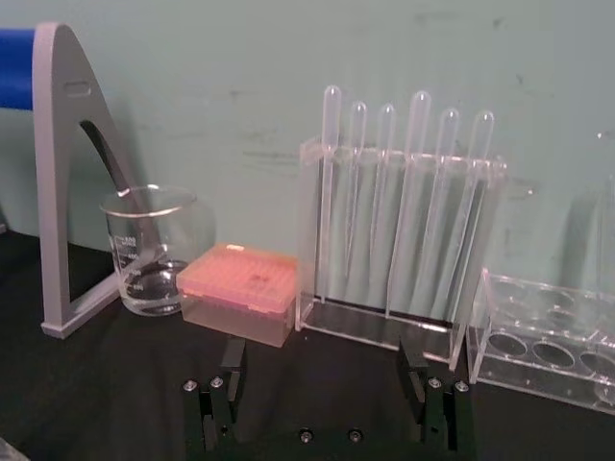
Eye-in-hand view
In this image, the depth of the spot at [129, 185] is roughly 16.3 in.
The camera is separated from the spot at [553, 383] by 12.1 in.
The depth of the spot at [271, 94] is 14.4 in.
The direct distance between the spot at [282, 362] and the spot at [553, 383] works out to 8.9 in.
